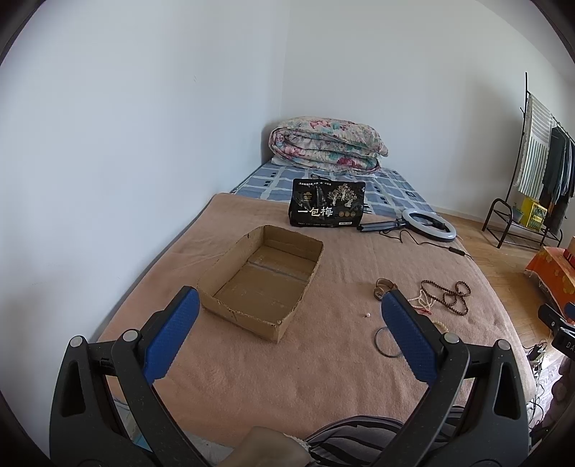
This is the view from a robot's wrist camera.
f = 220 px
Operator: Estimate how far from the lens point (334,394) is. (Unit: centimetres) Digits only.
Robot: 25.7
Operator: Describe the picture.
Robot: A two-fingered gripper with blue pads hovers over a brown-covered surface holding an open tan box, a black bag with white characters, a white ring-shaped item and several bracelets or necklaces, with a folded floral quilt behind and a clothes rack to the right.
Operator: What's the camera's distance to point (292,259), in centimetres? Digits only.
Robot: 53.3
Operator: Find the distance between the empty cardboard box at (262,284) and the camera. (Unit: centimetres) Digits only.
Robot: 45.3
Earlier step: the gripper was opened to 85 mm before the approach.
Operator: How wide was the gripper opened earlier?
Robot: The gripper was opened to 85 mm.
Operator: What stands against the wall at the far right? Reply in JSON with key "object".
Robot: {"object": "clothes rack"}
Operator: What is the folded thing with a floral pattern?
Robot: a quilt
